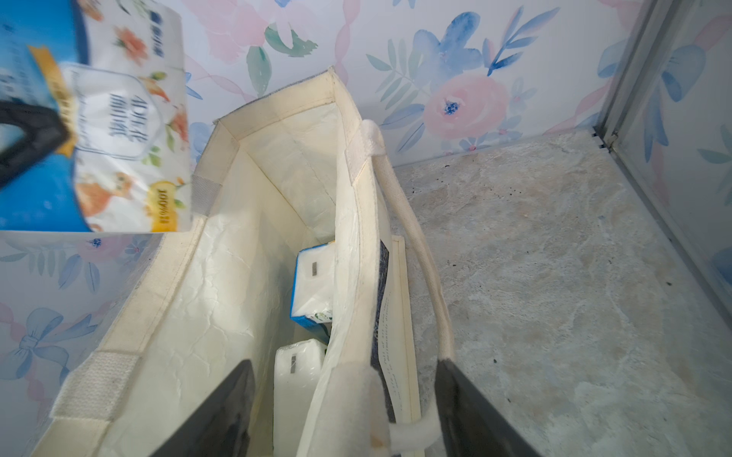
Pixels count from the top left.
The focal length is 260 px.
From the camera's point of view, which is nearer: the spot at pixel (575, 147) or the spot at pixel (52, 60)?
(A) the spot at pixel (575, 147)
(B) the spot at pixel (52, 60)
(B) the spot at pixel (52, 60)
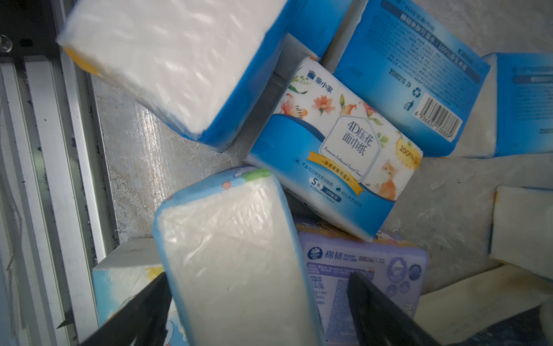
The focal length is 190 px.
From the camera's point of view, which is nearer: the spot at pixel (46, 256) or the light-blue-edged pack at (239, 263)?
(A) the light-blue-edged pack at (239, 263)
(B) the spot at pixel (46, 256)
(A) the light-blue-edged pack at (239, 263)
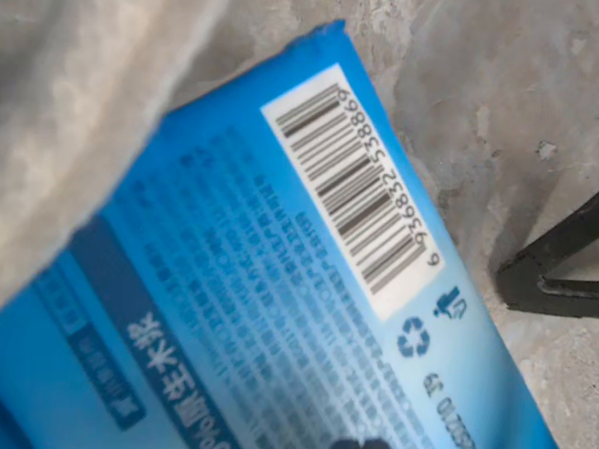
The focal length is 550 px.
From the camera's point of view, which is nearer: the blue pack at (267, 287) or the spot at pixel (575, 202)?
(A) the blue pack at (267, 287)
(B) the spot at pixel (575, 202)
(A) the blue pack at (267, 287)
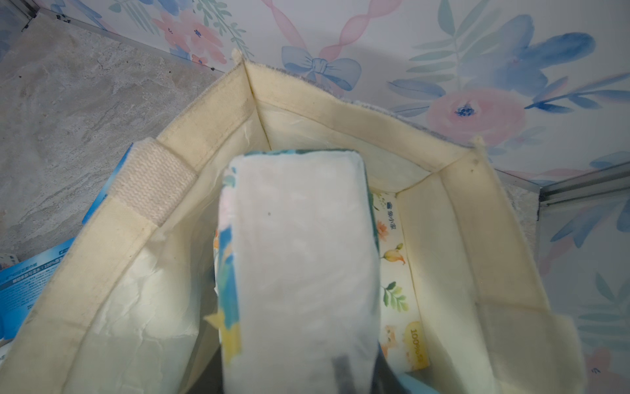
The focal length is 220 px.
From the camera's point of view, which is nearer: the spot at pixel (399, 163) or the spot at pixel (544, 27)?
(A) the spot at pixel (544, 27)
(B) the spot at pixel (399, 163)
(B) the spot at pixel (399, 163)
